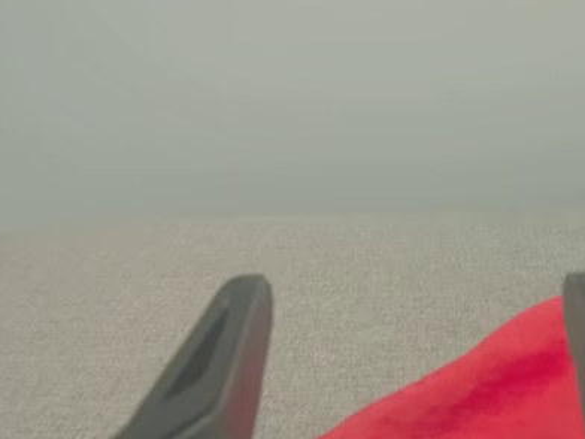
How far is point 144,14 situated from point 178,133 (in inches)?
4.96

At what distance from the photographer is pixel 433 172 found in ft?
2.56

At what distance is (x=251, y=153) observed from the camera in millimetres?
801

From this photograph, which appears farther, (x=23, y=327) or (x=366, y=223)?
(x=366, y=223)

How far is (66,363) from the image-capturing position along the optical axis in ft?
1.19

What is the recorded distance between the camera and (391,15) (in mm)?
710

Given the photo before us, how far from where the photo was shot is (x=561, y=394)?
22.1cm

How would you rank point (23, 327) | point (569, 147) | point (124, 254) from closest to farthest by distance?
point (23, 327)
point (124, 254)
point (569, 147)

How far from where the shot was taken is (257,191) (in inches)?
32.35

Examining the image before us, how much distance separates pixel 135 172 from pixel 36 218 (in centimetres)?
12.9

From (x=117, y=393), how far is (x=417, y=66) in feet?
1.63

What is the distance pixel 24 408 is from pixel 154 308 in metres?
0.08

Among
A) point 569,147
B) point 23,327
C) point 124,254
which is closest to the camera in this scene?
point 23,327

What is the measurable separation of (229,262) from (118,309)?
0.07 m

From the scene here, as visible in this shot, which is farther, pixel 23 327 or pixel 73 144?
pixel 73 144

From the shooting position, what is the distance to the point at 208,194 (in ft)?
2.73

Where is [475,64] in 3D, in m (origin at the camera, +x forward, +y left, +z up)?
(0.720, -0.183, 0.154)

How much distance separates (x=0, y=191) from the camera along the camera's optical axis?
864 mm

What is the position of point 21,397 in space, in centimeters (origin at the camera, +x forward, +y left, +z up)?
(34.5, 11.4, -7.7)

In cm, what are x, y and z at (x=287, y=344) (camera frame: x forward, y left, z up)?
(34.6, 0.1, -5.8)

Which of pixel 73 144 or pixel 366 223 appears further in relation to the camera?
pixel 73 144

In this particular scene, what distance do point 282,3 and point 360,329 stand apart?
1.495 ft

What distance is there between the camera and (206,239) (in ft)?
1.56
